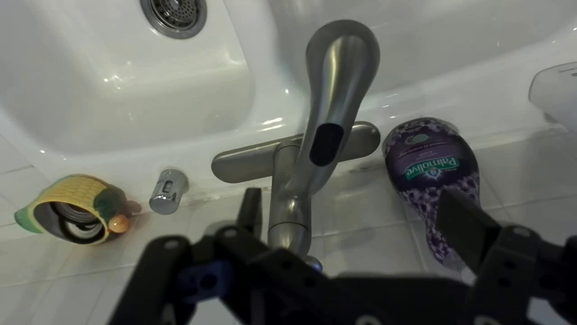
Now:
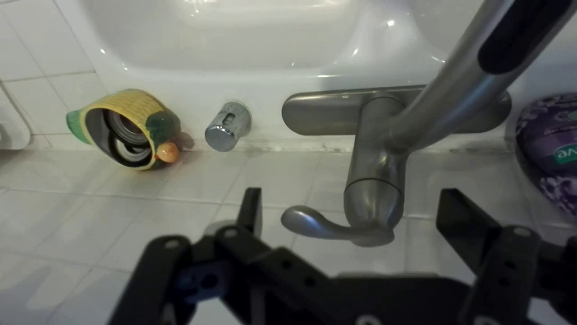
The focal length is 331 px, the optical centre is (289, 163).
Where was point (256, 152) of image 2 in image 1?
[198, 204]
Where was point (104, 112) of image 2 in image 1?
[51, 203]
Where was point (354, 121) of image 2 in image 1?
[271, 165]
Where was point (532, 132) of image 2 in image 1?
[393, 155]
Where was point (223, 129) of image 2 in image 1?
[165, 197]
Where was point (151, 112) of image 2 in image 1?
[96, 193]
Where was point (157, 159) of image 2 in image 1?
[110, 232]
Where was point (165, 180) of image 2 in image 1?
[122, 248]
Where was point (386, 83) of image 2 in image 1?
[288, 133]
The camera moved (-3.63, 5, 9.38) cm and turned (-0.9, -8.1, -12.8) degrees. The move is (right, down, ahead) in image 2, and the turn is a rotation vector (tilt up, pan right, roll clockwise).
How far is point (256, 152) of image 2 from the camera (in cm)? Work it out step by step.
Match in image 1: (198, 204)
Lens distortion: small
With the camera's turn undone = (198, 204) rotated by (0.9, 8.1, 12.8) degrees = (241, 182)
Shift in y = 182 - 152 = 30 px
Pixels from centre = 182 - 163 = 19 px
Depth = (focal length * move down - pixels from centre * move ahead) / shift = (331 * 5 - 19 * 9.38) / 30 = (1655 - 178.22) / 30 = 1476.78 / 30 = 49.2 cm
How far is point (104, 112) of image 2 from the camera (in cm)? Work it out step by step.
Match in image 1: (51, 203)
Lens distortion: small
With the camera's turn undone = (51, 203) rotated by (0.9, 8.1, 12.8) degrees = (114, 150)
Shift in y = 150 - 112 = 38 px
Pixels from centre = 150 - 163 = -13 px
Depth = (focal length * move down - pixels from centre * move ahead) / shift = (331 * 5 - (-13) * 9.38) / 38 = (1655 - (-121.94)) / 38 = 1776.94 / 38 = 46.8 cm
